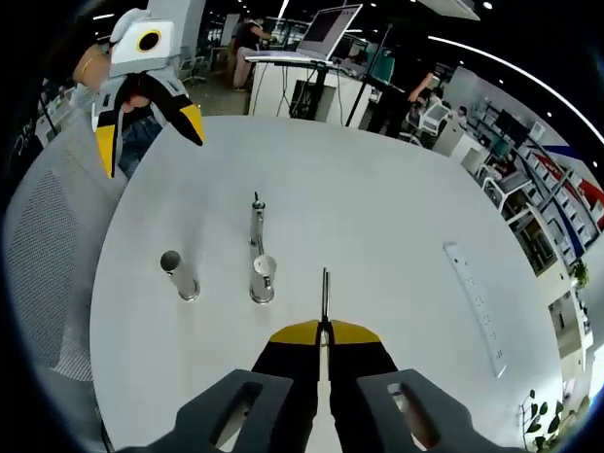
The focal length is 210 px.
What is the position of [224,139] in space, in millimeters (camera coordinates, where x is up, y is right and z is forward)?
(184, -166, 387)

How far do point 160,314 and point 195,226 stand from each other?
12.0cm

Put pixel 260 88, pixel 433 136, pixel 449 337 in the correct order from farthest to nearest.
1. pixel 433 136
2. pixel 260 88
3. pixel 449 337

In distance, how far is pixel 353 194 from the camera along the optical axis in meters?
0.354

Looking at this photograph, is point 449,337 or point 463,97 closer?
point 449,337

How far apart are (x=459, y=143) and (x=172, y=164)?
11.743 feet

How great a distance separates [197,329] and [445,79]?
19.786 feet

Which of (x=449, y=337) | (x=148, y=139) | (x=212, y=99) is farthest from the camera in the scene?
(x=212, y=99)

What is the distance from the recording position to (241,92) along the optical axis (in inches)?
111.06

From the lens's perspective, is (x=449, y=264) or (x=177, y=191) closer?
(x=177, y=191)

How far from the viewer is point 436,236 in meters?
0.342

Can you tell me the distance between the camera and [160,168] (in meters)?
0.297

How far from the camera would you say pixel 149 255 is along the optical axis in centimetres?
20.1

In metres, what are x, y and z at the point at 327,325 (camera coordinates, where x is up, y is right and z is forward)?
(-0.055, 0.014, 0.106)

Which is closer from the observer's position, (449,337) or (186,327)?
(186,327)

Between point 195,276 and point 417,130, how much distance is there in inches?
144.32

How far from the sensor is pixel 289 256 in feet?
0.815

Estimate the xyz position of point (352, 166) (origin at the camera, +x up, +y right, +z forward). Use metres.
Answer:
(0.129, 0.107, 0.419)

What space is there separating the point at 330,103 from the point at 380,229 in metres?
1.956

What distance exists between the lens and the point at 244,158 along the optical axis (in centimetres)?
35.5

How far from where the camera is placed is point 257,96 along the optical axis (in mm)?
1634

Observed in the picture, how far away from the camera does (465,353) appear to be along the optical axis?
193 millimetres

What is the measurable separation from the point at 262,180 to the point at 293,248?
0.135 metres
